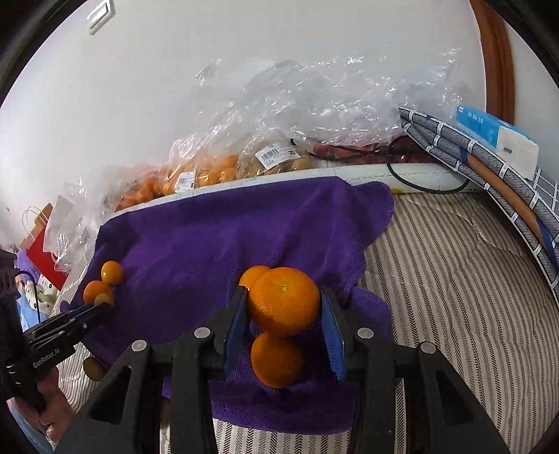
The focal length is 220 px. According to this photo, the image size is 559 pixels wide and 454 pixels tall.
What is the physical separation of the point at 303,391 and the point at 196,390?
75 mm

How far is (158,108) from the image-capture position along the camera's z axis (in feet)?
1.056

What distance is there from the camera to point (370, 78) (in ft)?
0.735

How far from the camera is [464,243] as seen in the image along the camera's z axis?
0.153 meters

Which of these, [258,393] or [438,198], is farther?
[438,198]

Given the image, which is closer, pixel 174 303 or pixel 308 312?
pixel 308 312

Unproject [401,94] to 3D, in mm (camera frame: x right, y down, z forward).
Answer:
(170, -207, 226)

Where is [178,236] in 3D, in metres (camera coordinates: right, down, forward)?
(-0.134, -0.001, 0.251)

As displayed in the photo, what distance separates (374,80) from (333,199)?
20.8 cm

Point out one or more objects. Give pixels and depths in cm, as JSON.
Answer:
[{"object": "purple towel", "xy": [217, 241], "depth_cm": 22.5}]

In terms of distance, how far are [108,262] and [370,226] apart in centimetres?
30.9

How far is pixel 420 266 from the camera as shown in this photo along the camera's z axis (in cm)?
15.4

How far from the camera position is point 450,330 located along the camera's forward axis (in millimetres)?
108

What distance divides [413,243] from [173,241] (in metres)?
0.270

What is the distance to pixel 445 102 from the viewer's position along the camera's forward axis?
9.19 inches

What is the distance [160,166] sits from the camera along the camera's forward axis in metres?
0.394

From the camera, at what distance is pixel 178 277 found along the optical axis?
20.0 cm

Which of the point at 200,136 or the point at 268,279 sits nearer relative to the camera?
the point at 268,279
